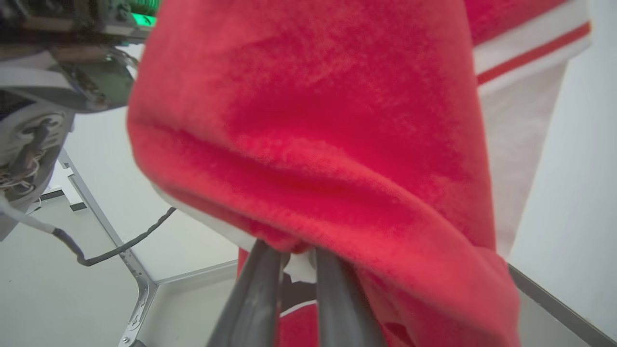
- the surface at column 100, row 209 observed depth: 24.9 in
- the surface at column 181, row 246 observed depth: 28.8 in
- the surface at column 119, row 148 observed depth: 23.0 in
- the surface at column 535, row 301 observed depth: 23.7 in
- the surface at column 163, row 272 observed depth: 30.0 in
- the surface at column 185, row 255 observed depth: 29.4 in
